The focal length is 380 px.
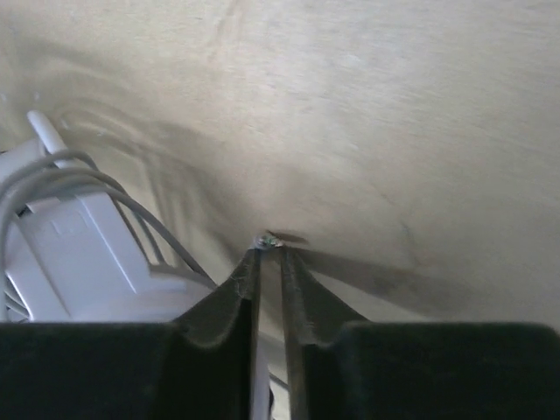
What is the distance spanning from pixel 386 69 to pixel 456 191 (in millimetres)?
33

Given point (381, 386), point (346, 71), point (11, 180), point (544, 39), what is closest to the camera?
point (381, 386)

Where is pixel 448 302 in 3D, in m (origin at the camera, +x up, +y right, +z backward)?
(-0.028, 0.051, -0.115)

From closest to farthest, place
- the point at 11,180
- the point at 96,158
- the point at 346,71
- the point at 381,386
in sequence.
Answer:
the point at 381,386 → the point at 346,71 → the point at 11,180 → the point at 96,158

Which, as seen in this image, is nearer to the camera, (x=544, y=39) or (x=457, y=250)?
(x=544, y=39)

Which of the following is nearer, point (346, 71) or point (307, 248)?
point (346, 71)

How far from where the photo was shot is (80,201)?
0.125 metres

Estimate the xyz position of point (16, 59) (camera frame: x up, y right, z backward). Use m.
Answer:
(0.078, -0.138, -0.196)

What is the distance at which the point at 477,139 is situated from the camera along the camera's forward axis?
0.082m

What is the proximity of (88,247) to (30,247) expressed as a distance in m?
0.017

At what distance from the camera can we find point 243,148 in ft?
0.425

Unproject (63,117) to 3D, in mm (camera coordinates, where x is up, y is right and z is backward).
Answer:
(50, -117, -204)

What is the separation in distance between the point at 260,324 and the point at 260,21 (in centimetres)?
14.9

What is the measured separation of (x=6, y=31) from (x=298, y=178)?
17.1 cm

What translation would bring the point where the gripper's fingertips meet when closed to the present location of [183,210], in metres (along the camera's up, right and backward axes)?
(0.017, -0.043, -0.034)

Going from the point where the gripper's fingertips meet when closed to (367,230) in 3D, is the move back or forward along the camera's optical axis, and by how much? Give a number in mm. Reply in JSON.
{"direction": "back", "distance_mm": 32}

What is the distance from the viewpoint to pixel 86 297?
116 mm

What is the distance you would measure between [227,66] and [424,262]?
0.268 feet

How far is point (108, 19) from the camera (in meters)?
0.132

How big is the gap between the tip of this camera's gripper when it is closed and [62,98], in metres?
0.136

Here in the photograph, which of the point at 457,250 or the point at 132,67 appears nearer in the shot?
the point at 457,250

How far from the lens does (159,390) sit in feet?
0.113

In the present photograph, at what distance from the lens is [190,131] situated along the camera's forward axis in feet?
0.465

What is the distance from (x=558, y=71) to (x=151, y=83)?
122 millimetres

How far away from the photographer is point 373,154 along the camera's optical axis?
0.327 ft

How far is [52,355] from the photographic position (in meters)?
0.032

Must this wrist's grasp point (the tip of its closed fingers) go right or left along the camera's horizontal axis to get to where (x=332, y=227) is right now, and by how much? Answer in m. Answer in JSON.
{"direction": "right", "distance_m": 0.021}
